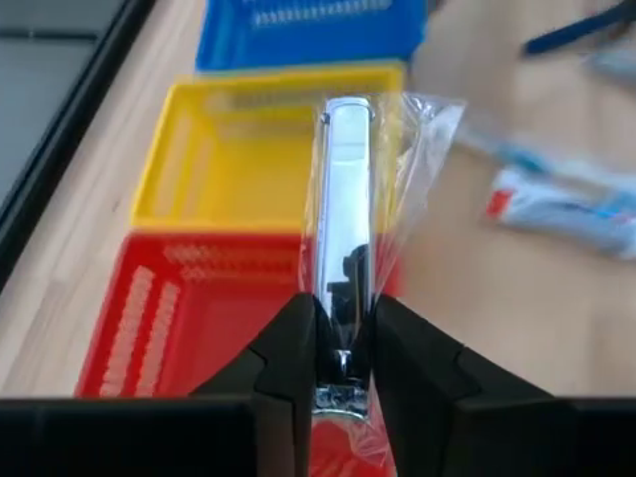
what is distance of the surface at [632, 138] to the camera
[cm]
27.2 centimeters
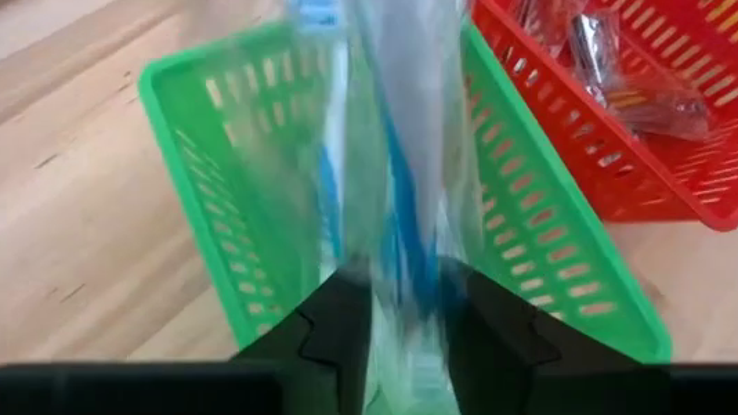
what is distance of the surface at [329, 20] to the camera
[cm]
13.7 centimeters
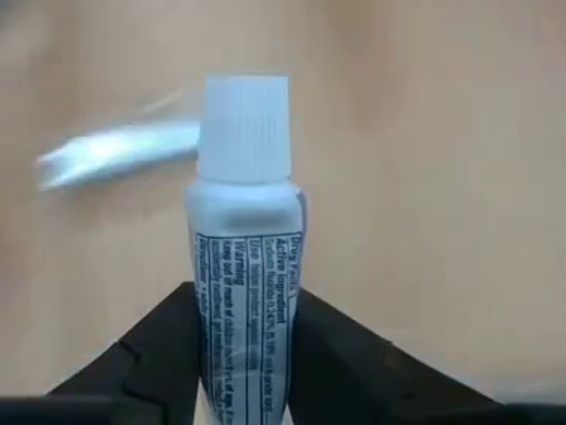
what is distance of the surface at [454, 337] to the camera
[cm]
20.0 centimeters
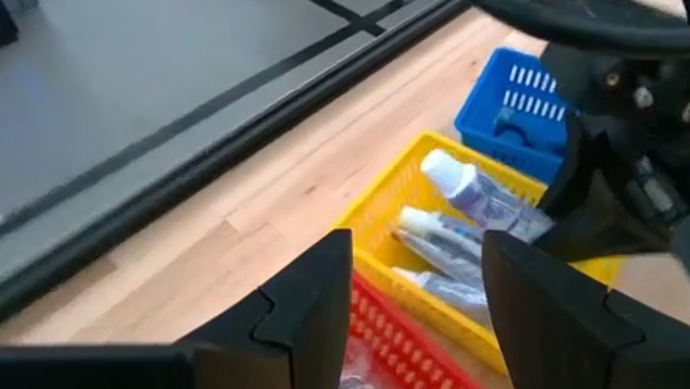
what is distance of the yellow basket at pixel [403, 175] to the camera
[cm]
34.3 centimeters
